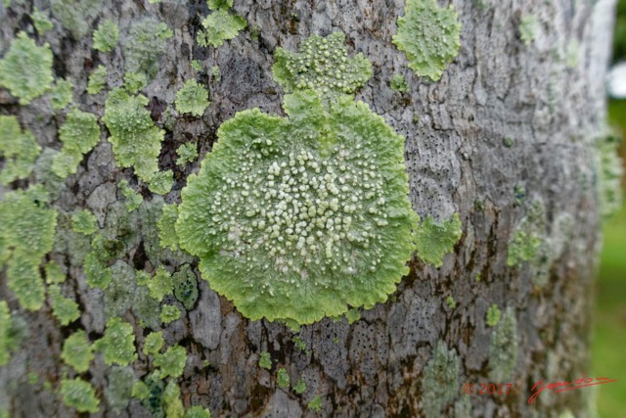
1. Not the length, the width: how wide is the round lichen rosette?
2.9 in
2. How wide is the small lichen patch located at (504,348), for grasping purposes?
0.4 in
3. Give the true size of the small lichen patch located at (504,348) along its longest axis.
1.1 in
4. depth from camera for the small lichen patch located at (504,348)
9.3 in
